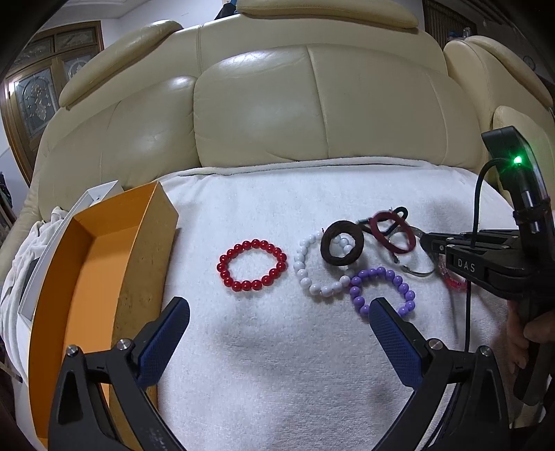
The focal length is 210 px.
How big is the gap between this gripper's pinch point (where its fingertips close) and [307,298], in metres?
0.05

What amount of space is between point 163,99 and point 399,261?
528mm

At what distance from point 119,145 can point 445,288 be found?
24.08 inches

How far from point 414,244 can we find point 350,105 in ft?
0.83

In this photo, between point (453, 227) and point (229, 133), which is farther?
point (229, 133)

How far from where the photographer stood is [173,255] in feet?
0.75

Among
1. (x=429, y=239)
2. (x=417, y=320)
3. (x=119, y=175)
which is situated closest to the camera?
(x=417, y=320)

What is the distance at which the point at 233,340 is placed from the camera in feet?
0.52

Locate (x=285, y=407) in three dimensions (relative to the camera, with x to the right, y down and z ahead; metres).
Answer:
(0.006, 0.123, 0.119)

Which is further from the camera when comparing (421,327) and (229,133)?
(229,133)

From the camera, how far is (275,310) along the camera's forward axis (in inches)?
6.76

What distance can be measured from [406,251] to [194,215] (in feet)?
0.88

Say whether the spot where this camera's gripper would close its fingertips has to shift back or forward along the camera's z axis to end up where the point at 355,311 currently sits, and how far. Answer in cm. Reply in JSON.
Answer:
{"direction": "forward", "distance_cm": 3.0}

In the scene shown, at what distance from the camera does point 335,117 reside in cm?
30.4

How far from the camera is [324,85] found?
291 mm

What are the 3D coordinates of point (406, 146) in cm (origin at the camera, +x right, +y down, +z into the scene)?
(24.0, -17.0, 31.6)

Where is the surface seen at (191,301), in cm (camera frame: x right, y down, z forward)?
(-8.1, 6.1, 18.6)

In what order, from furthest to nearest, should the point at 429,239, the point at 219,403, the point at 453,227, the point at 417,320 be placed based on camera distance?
the point at 453,227, the point at 429,239, the point at 417,320, the point at 219,403

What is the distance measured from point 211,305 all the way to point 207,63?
553mm

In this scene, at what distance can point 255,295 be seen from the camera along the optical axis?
18.3 cm

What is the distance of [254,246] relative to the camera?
0.22 m

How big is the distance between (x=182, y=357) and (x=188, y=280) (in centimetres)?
8.0

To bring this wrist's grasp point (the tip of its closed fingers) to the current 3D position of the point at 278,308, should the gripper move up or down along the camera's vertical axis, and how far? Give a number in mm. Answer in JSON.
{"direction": "down", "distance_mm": 25}

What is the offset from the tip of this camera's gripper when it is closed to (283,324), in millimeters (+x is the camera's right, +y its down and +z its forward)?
(5, 35, 32)

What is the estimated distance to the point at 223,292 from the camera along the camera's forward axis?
0.622 feet

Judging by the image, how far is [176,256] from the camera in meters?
0.23

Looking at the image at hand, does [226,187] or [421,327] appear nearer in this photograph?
[421,327]
